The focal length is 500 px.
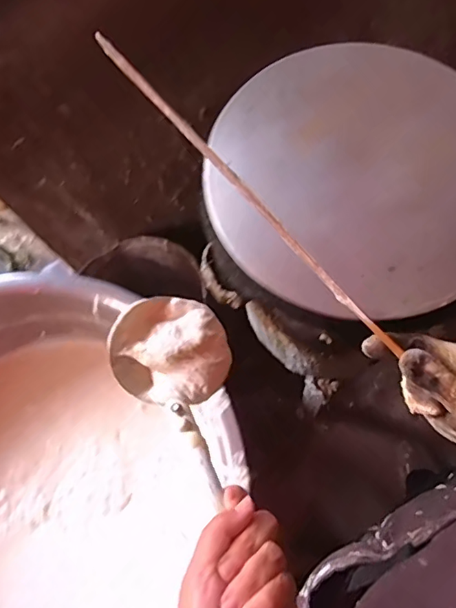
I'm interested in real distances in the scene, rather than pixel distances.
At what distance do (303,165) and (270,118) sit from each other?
0.09 metres

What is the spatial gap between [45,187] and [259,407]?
0.71 metres

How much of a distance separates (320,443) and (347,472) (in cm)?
9.4

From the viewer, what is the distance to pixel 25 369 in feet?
2.57

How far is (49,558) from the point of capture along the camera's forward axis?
0.71 meters

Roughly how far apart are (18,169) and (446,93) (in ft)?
2.28

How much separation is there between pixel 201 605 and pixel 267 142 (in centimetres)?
47.9

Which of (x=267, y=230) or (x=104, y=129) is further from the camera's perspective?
(x=104, y=129)

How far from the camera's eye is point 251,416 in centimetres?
127.6

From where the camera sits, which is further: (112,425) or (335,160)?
(112,425)

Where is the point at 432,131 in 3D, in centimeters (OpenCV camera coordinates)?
(25.8, -21.8, 58.4)

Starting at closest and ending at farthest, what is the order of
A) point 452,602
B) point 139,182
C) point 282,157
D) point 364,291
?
1. point 452,602
2. point 364,291
3. point 282,157
4. point 139,182

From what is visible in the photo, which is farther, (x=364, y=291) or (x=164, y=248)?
(x=164, y=248)

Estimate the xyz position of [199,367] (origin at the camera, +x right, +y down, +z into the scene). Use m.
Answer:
(-0.024, 0.056, 0.481)

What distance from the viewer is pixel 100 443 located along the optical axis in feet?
2.46

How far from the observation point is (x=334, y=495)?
3.910 ft

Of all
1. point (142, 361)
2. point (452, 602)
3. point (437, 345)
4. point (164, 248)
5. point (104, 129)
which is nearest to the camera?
point (452, 602)

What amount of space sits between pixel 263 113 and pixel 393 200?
20.3 cm

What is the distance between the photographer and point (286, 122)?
61.7cm

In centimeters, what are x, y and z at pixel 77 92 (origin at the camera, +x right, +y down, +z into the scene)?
(-25.7, -37.0, 87.8)

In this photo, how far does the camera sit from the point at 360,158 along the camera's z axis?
58.8 cm

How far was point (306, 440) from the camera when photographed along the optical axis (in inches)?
49.81

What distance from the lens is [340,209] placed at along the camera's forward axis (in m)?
0.56
